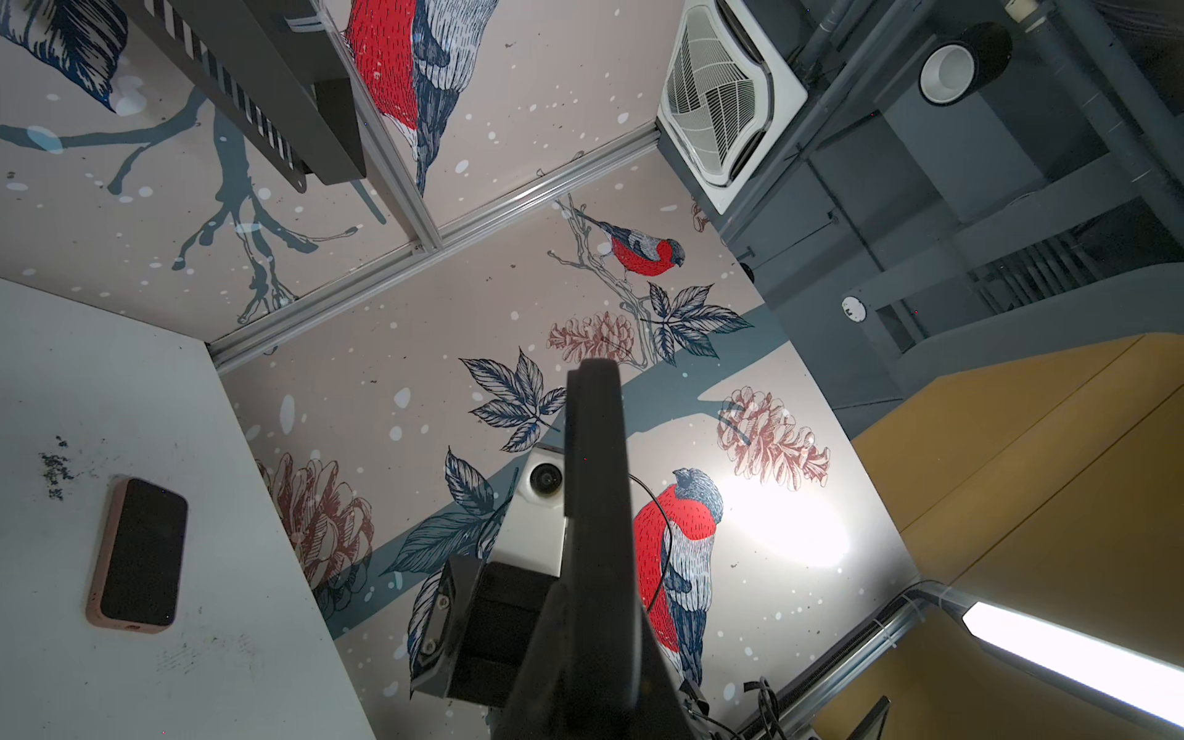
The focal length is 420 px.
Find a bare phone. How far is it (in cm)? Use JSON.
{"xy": [137, 571], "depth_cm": 41.8}
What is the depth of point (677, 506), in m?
0.769
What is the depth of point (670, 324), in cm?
82.8
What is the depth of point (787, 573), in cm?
77.7
